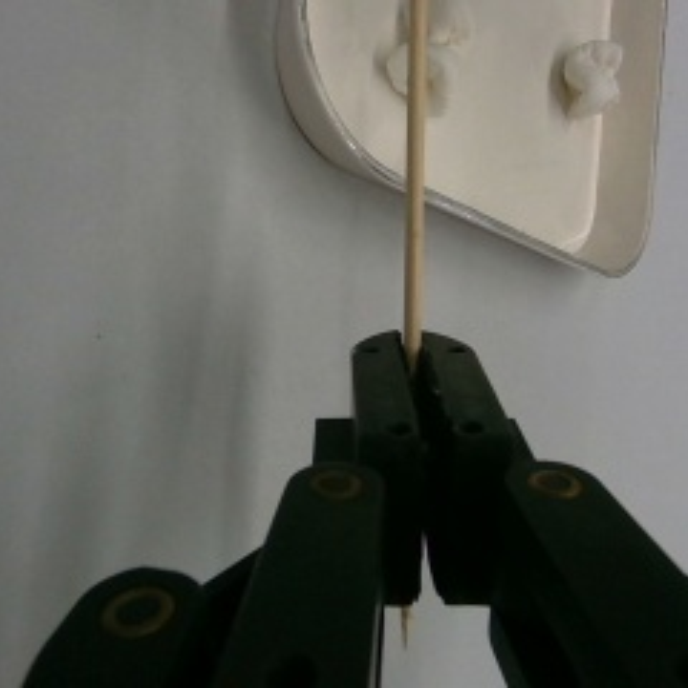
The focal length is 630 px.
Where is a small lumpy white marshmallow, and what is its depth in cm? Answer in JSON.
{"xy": [594, 61], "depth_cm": 19.6}
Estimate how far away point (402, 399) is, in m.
0.084
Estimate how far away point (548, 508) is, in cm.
6.5
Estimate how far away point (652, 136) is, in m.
0.213
